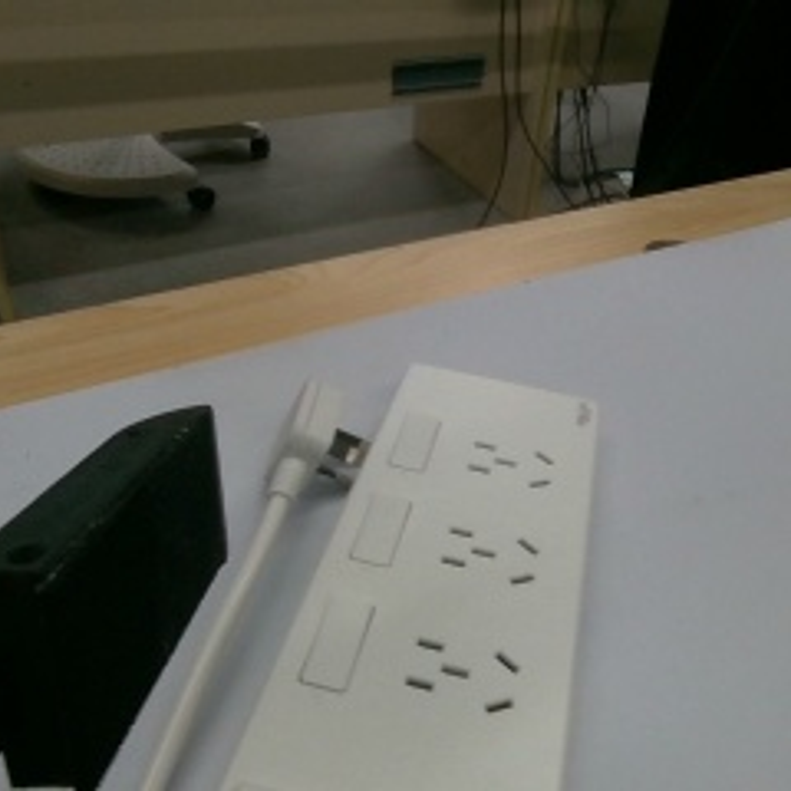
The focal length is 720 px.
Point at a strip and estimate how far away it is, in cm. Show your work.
Pixel: (443, 608)
Edge pixels: (313, 576), (579, 604)
Span in pixels = √((579 - 313)² + (604 - 576)²) = 267 px
Physical span ≈ 8.5 cm
Distance from the camera = focal length × physical span / span in pixels = 720 × 8.5 / 267 = 22.9 cm
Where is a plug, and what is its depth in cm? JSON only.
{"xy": [318, 433], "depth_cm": 26.7}
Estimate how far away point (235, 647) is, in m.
0.235
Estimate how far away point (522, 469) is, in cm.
27.2
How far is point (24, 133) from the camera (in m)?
1.158
